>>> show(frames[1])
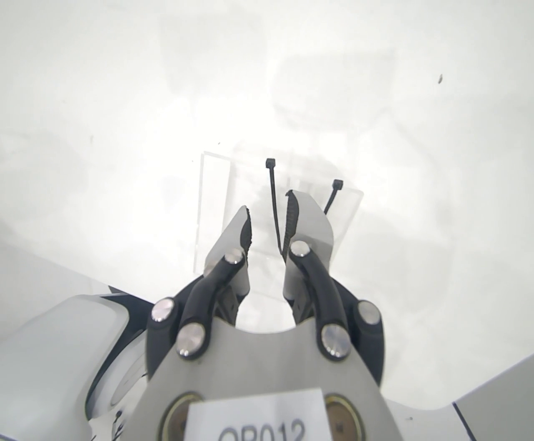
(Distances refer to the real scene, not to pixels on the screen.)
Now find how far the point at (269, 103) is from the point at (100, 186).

18.2cm

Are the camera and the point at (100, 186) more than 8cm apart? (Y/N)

Y

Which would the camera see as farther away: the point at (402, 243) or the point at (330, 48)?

the point at (402, 243)

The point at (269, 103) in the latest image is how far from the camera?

12.5cm

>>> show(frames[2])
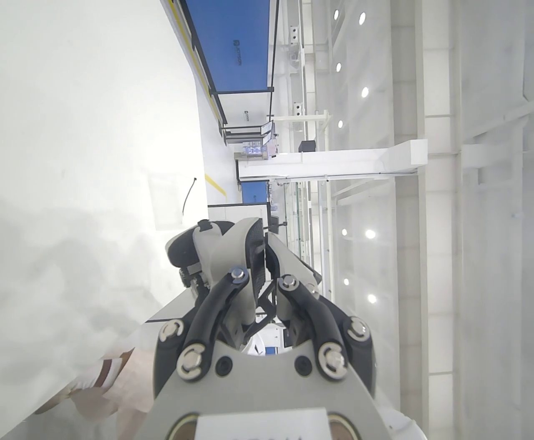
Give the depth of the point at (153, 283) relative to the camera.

28.2cm

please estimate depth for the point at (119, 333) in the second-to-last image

36.8cm

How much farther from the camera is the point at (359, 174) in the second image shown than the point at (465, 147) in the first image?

293.3cm

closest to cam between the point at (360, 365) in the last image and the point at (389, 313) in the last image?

the point at (360, 365) in the last image

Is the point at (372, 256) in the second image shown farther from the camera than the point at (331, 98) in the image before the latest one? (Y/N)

Y

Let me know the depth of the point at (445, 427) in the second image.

272.6cm

